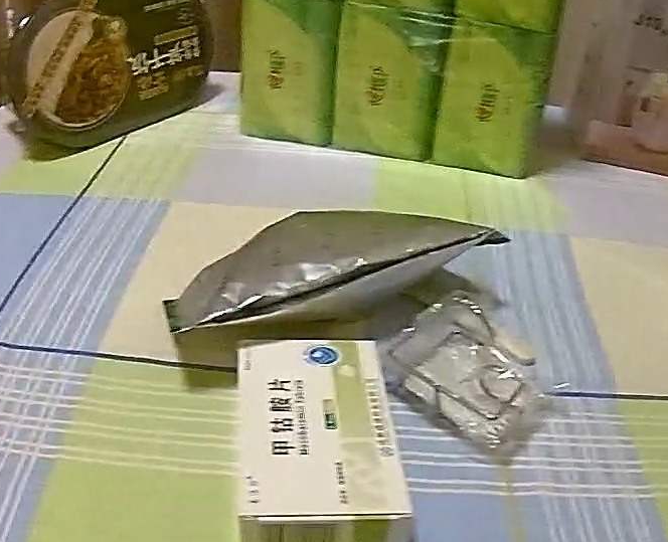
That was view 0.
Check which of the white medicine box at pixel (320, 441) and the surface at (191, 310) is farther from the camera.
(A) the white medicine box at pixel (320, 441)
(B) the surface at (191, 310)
B
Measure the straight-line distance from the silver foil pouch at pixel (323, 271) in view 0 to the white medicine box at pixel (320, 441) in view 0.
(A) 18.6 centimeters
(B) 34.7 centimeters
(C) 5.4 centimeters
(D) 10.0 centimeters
D
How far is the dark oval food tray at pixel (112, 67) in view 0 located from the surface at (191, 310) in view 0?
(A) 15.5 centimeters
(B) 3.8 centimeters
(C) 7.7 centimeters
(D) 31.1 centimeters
D
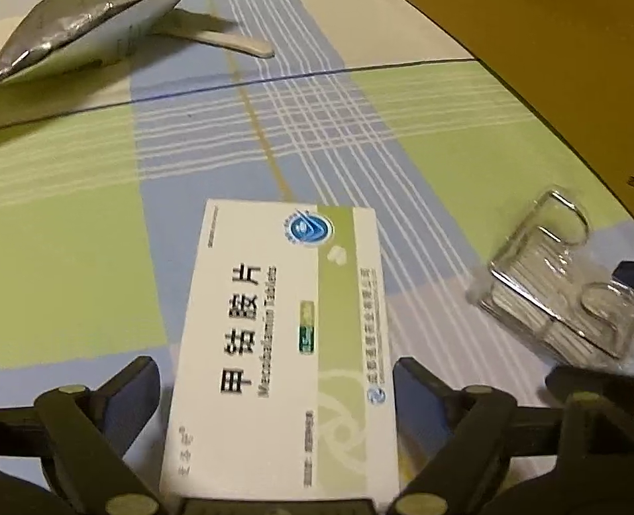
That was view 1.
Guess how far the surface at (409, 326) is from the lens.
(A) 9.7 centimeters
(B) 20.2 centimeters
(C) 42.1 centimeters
B
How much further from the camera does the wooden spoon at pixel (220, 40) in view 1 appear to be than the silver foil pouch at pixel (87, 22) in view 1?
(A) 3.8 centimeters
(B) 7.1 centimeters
B
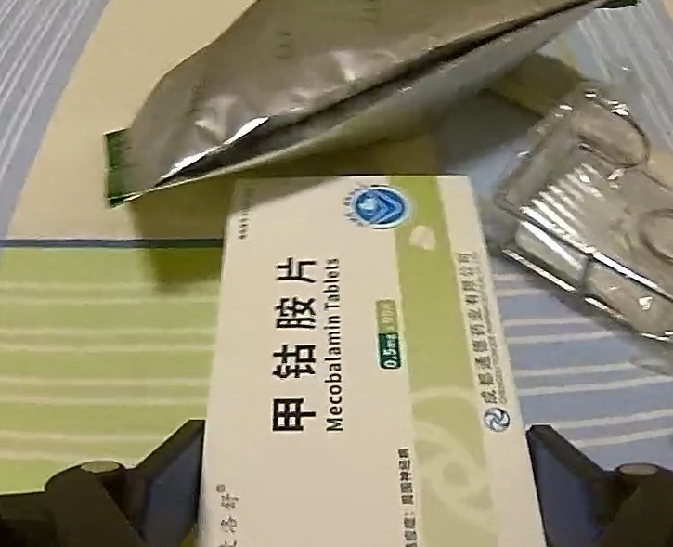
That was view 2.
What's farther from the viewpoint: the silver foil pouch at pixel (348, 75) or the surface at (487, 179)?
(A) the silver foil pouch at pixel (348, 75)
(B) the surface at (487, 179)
B
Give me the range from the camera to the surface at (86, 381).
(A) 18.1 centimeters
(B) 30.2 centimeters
A
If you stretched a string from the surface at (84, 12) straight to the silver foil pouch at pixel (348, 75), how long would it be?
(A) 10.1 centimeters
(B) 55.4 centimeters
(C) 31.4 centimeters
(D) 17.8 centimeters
D
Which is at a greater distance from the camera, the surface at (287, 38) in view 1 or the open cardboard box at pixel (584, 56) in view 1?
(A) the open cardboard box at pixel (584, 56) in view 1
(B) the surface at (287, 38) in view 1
B
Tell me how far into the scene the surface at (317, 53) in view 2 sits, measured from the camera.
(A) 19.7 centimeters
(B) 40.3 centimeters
A
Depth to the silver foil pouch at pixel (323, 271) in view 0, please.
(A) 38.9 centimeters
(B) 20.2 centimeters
A
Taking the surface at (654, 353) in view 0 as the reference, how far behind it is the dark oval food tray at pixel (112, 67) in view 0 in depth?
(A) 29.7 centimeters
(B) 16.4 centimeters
B
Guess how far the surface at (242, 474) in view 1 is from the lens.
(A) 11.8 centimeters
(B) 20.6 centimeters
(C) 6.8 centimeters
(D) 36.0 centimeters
A
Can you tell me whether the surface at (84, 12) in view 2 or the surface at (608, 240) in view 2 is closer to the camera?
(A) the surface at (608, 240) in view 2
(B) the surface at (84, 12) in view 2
A
